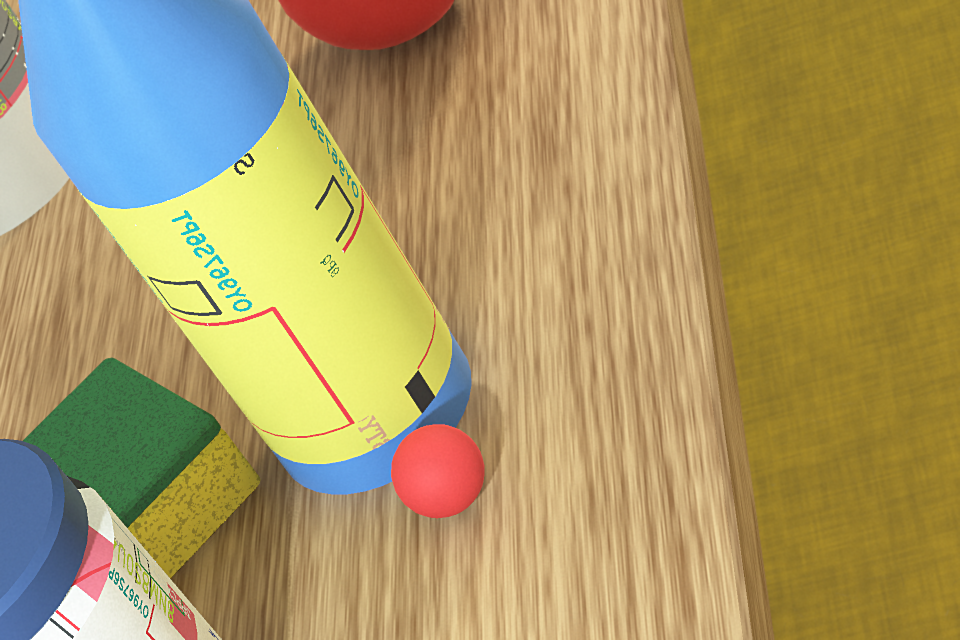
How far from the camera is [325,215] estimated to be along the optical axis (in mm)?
545

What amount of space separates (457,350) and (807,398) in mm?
1002

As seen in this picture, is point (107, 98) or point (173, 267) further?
point (173, 267)

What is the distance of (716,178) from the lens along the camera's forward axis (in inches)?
70.60

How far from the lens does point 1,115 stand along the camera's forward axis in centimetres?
75.3

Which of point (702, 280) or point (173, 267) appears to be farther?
point (702, 280)

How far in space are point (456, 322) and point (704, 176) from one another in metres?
0.102

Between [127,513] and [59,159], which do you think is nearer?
[59,159]

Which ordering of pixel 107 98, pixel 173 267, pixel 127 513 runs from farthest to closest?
1. pixel 127 513
2. pixel 173 267
3. pixel 107 98

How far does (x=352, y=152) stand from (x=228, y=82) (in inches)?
8.27

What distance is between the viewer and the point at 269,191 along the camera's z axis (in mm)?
529

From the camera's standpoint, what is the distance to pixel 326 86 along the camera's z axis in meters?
0.755

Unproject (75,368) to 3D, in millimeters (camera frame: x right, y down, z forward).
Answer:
(-140, 17, 699)

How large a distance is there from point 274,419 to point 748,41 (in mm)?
1391

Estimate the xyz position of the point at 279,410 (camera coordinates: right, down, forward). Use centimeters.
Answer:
(-5.7, 2.6, 57.8)

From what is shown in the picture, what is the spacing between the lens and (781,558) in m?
1.482

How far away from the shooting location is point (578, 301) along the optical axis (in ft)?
2.033

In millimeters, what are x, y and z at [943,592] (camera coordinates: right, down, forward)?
(323, 190, 1406)

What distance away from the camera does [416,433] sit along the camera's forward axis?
570 mm

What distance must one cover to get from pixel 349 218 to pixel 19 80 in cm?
25.4

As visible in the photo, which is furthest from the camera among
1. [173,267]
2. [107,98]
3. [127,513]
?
[127,513]

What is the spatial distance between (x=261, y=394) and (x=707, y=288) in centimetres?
13.8

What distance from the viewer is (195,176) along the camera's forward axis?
1.694 feet
